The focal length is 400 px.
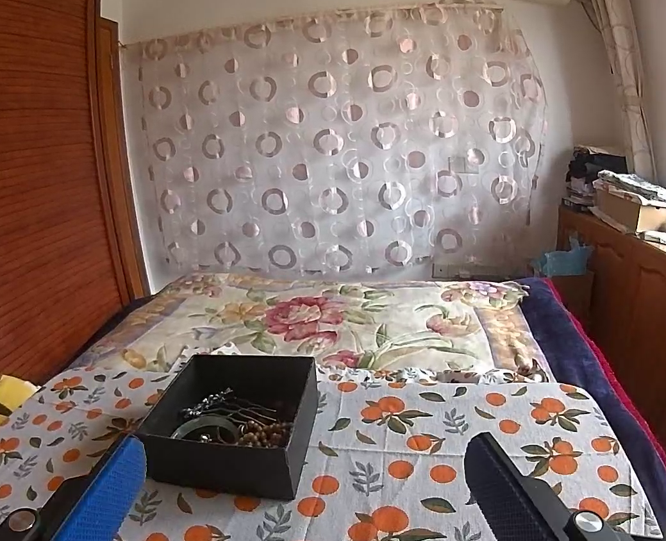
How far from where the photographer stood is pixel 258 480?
10.06 inches

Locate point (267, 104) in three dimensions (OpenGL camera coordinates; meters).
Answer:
(-0.340, 0.924, -2.022)

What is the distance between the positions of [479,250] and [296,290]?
1.160 m

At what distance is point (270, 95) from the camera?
2.007m

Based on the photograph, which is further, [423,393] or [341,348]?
[341,348]

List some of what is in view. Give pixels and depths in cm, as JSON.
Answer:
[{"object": "beads", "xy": [266, 434], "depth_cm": 30.2}]

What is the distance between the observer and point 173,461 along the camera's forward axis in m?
0.262

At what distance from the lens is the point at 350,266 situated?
2247mm

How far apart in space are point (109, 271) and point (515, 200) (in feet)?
6.514

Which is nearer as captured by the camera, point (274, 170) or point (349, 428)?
point (349, 428)

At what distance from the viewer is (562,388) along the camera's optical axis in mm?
367

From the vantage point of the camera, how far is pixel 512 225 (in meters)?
2.031

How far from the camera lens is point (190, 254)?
2.313m

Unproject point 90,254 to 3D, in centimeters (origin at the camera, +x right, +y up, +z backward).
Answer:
(-82.1, 7.9, -117.1)

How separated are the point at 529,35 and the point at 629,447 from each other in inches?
82.61

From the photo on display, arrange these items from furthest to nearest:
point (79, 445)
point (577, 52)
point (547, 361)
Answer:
point (577, 52) → point (547, 361) → point (79, 445)

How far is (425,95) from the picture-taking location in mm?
1917

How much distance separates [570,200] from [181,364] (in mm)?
2085
